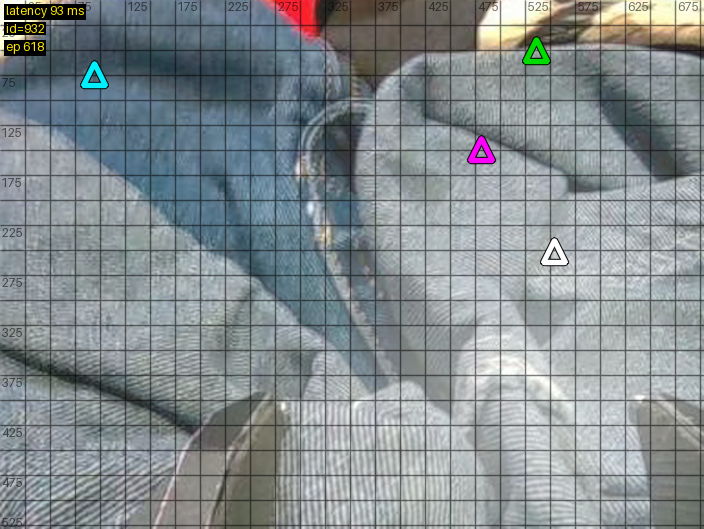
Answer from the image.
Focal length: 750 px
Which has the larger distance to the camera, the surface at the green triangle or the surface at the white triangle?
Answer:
The surface at the green triangle
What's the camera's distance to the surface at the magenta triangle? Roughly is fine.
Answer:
Around 188mm
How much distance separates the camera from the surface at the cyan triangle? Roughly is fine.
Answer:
Around 206mm
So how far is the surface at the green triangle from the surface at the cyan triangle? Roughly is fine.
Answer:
Around 118mm
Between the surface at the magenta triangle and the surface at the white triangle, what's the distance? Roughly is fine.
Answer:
Around 34mm
